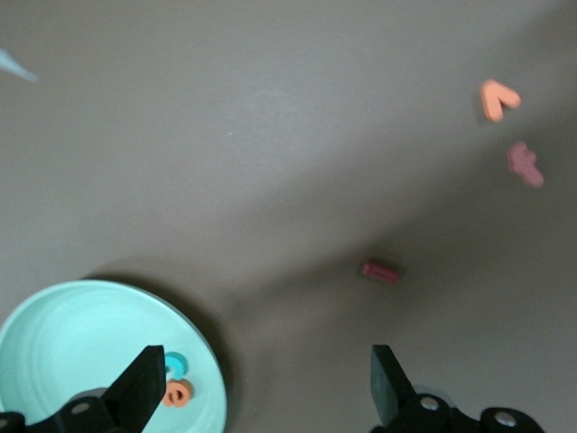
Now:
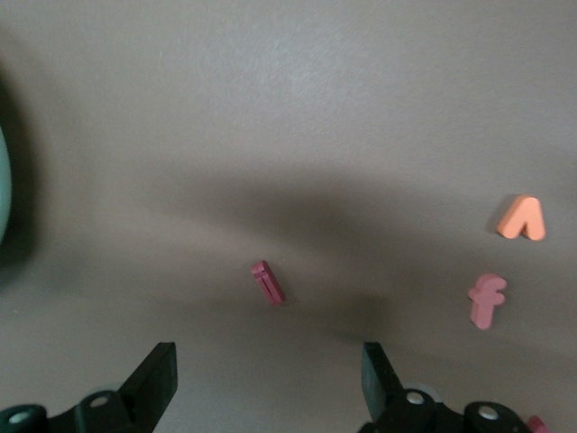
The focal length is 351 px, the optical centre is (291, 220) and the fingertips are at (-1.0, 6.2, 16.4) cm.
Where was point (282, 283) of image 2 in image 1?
[389, 264]
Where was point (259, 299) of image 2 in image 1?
[383, 286]
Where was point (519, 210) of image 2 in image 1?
[487, 94]
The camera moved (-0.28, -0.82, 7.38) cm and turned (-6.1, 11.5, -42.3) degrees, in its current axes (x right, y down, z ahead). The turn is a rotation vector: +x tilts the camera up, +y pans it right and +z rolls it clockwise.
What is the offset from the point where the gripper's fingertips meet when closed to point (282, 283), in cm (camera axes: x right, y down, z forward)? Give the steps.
In image 1: (389, 264)
Lens distortion: small
Without the rotation = (389, 264) rotated by (6.1, -11.5, 42.3) degrees = (282, 257)
Parallax in y = 257 - 283 = -26 px
Pixels from centre = 257 - 220 = 37 px
Depth = (focal length * move down - pixels from centre * move ahead) / parallax = (351 * (-0.82) - 37 * 7.38) / (-26) = (-287.82 - 273.06) / (-26) = -560.88 / (-26) = 21.6 cm
Right of the camera = (x - centre x) * depth / focal length = (282 - 291) * 21.6 / 351 = -0.6 cm
Down from the camera = (y - centre y) * depth / focal length = (283 - 220) * 21.6 / 351 = 3.9 cm
Offset = (right, down, depth) - fingertips = (-0.6, 3.9, 21.6) - (-1.0, 6.2, 16.4) = (0.4, -2.3, 5.2) cm
Between the fingers? no
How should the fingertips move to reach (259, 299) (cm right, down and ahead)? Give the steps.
In image 1: (383, 286)
Lens distortion: small
Without the rotation = (383, 286) rotated by (6.1, -11.5, 42.3) degrees = (263, 269)
Parallax in y = 269 - 299 = -30 px
Pixels from centre = 269 - 220 = 49 px
Depth = (focal length * move down - pixels from centre * move ahead) / parallax = (351 * (-0.82) - 49 * 7.38) / (-30) = (-287.82 - 361.62) / (-30) = -649.44 / (-30) = 21.6 cm
Right of the camera = (x - centre x) * depth / focal length = (259 - 291) * 21.6 / 351 = -2.0 cm
Down from the camera = (y - centre y) * depth / focal length = (299 - 220) * 21.6 / 351 = 4.9 cm
Offset = (right, down, depth) - fingertips = (-2.0, 4.9, 21.6) - (-1.0, 6.2, 16.4) = (-1.0, -1.3, 5.2) cm
Between the fingers? no
